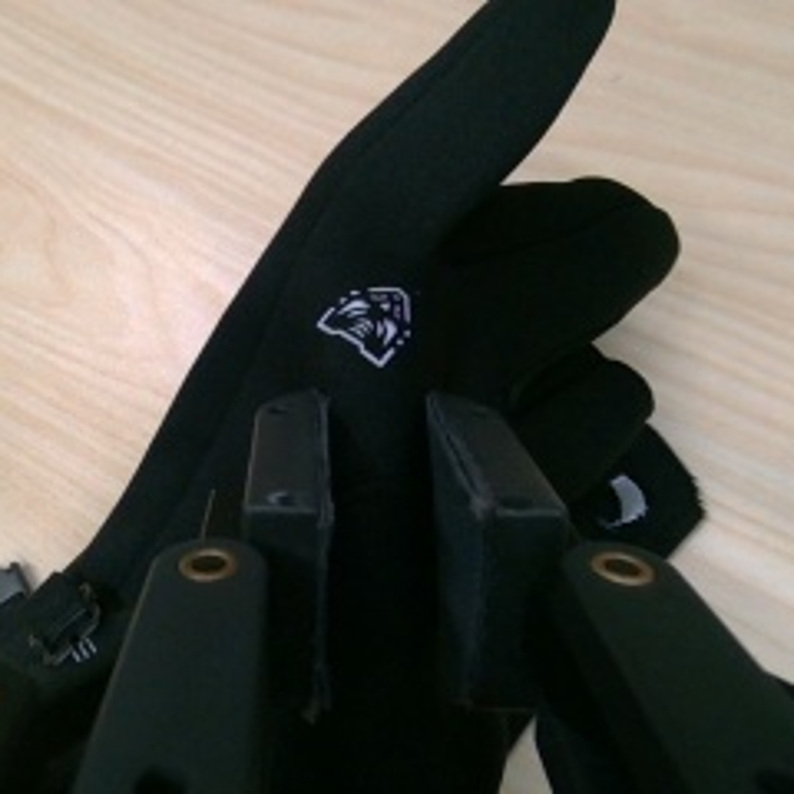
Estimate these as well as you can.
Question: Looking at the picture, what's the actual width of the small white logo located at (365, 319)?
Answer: I'd put it at 1.0 centimeters.

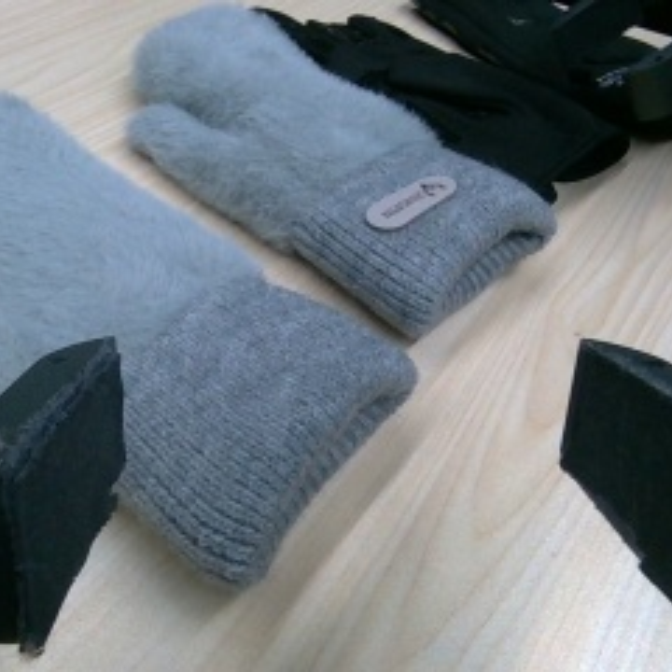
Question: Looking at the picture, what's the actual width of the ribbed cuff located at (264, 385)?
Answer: I'd put it at 6.1 centimeters.

